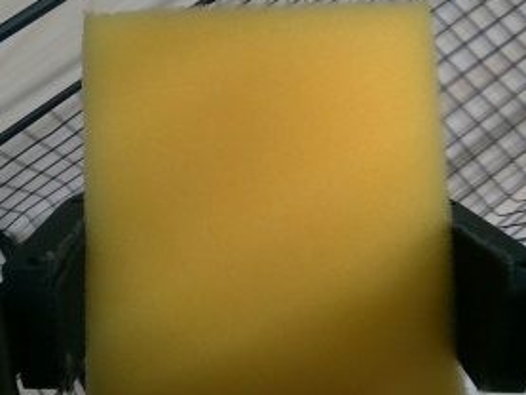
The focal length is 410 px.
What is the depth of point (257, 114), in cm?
7.6
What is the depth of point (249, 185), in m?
0.075
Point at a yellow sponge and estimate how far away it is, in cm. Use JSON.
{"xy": [264, 215], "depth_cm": 7.5}
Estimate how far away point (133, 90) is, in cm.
7.6
